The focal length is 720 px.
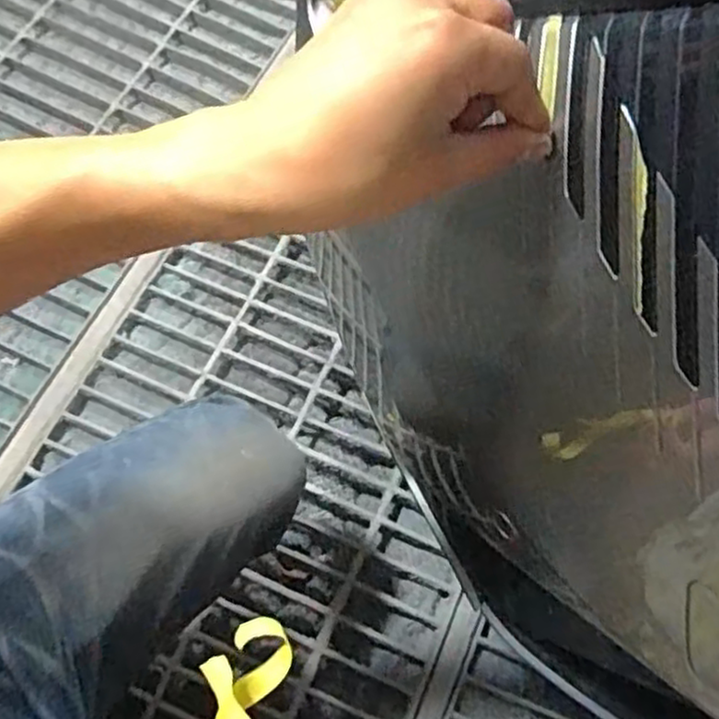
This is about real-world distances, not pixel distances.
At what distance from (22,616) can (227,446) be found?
184mm

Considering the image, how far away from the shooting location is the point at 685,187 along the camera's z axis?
25.7cm

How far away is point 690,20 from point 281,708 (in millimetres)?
726

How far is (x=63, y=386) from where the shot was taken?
89.7 cm

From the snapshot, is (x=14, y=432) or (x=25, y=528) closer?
(x=25, y=528)

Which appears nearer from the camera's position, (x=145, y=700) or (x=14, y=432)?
(x=145, y=700)

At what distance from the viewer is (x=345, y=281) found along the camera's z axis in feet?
2.94

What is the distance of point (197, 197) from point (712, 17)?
0.18 meters

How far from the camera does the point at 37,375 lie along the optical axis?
91.4cm

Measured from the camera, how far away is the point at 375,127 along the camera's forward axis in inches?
9.53

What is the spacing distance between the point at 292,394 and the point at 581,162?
688 mm

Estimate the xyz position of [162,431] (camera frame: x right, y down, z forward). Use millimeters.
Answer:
(-159, 59, 583)

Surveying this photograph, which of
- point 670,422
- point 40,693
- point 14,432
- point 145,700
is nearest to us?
point 670,422

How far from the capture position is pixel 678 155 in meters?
0.26

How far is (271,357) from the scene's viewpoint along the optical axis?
3.198 feet

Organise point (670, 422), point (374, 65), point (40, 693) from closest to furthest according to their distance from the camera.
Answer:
point (374, 65), point (670, 422), point (40, 693)

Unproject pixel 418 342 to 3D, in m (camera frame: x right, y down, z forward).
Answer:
(0.058, -0.015, 0.703)

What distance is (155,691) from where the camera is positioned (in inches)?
29.93

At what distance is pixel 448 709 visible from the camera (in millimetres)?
761

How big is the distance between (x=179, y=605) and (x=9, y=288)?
0.35m

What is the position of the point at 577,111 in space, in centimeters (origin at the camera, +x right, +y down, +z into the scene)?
(9.0, -10.2, 29.6)

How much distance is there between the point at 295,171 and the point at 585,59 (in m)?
0.13

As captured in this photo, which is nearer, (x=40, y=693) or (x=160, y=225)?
(x=160, y=225)
